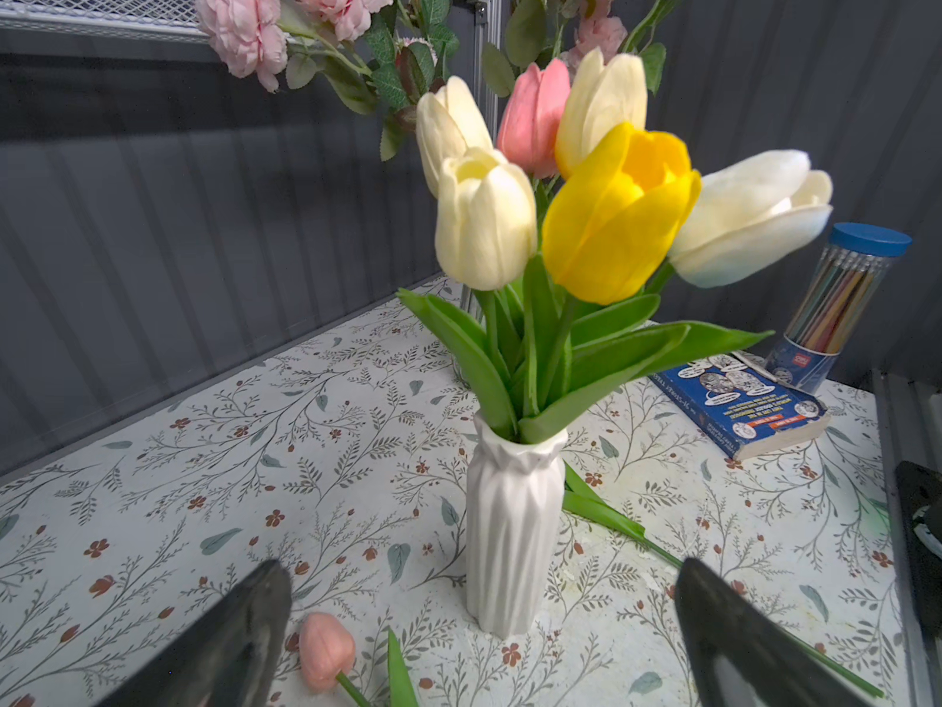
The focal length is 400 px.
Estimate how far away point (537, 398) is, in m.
0.176
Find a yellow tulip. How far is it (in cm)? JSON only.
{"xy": [626, 200], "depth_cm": 9.4}
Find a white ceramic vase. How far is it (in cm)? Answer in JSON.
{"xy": [516, 475], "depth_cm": 21.2}
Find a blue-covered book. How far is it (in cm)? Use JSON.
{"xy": [751, 413], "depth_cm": 46.1}
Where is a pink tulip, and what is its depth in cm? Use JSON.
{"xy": [327, 646], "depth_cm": 26.2}
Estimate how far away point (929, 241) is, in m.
0.498
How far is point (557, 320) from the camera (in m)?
0.151
